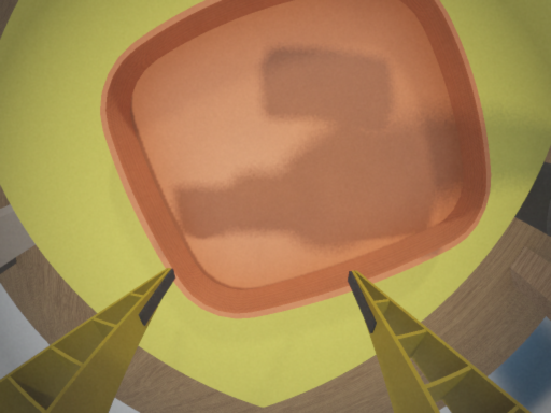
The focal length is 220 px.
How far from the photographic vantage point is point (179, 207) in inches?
5.67

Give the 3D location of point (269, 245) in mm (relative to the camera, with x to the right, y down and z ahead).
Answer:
(-4, 27, 150)

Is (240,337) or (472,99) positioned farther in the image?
(240,337)

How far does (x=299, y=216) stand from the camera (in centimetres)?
14.2

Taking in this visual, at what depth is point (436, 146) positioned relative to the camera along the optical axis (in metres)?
0.123

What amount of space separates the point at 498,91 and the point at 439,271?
0.562 feet

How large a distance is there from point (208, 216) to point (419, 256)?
0.142m

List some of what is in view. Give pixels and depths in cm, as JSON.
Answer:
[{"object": "tray", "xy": [297, 145], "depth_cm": 12.9}]

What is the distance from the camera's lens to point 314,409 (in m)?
1.485

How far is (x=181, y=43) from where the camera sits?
0.108m

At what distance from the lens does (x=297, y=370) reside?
20.2 cm

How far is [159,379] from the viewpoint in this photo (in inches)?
56.86

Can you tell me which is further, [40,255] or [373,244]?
[40,255]

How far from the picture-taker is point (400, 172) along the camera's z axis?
13.0 cm

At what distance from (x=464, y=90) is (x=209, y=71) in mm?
163

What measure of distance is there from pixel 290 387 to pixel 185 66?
1.121ft

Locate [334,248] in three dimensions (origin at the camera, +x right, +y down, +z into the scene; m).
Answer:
(0.040, 0.029, 0.149)

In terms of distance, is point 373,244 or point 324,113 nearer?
point 324,113
